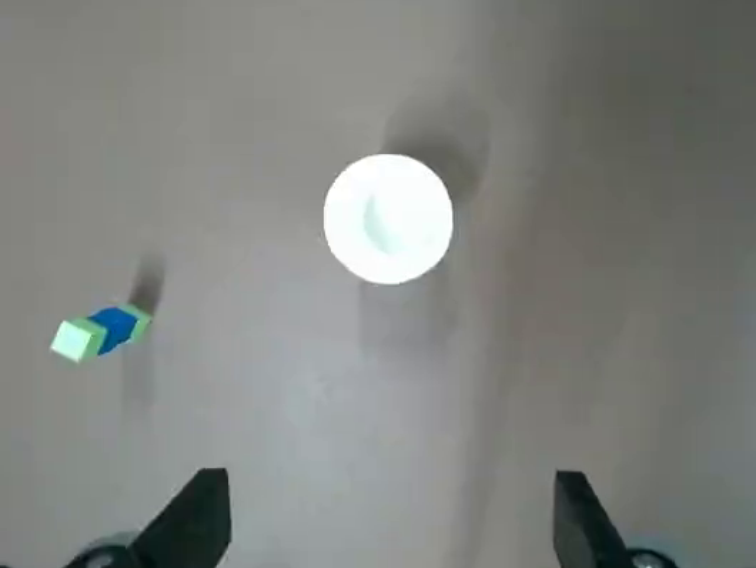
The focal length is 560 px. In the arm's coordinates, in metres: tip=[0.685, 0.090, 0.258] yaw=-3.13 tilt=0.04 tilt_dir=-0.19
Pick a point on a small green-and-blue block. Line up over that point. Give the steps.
Small green-and-blue block: pixel (100, 334)
Where the gripper would land: (431, 324)
Error right in the image ≈ -0.218 m
Error up in the image ≈ 0.003 m
Image right, in the arm's axes = (cos(yaw), sin(yaw)) = (cos(-3.13), sin(-3.13)) = (-1.000, -0.012)
Image up, in the arm's axes = (-sin(yaw), cos(yaw)) = (0.012, -1.000)
Move = error right * image right + error up * image up = -0.218 * (-1.000, -0.012) + 0.003 * (0.012, -1.000) = (0.218, 0.000) m
Target = tip + move = (0.685, 0.090) + (0.218, 0.000) = (0.903, 0.090) m
Distance to move = sqrt(0.218^2 + 0.000^2) = 0.218 m
Lined up already (within 0.02 m)? 0.218 >= 0.02, so no
